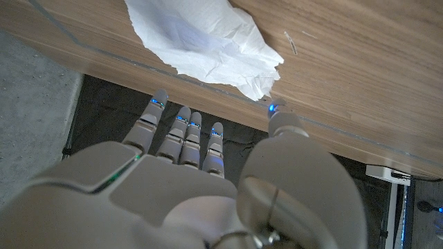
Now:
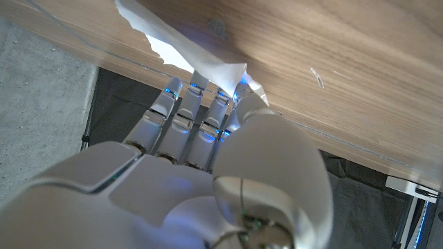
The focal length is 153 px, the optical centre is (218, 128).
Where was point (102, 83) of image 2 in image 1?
[87, 92]
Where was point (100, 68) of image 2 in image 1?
[85, 76]
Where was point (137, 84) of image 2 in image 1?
[124, 92]
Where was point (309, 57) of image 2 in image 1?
[282, 19]
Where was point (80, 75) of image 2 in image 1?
[64, 84]
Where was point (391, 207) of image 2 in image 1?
[374, 196]
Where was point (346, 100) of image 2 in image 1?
[316, 66]
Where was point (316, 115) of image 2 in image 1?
[295, 93]
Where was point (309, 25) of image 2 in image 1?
out of view
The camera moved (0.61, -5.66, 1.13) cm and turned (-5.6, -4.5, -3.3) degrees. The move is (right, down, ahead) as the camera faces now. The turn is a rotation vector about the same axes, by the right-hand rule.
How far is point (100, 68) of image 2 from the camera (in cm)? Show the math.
In image 1: (85, 76)
Lens distortion: small, but non-square pixels can throw off triangulation
Estimated depth ~ 64.1 cm
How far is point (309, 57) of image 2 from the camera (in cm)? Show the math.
In image 1: (282, 19)
Lens distortion: small, but non-square pixels can throw off triangulation
Estimated depth ~ 12.4 cm
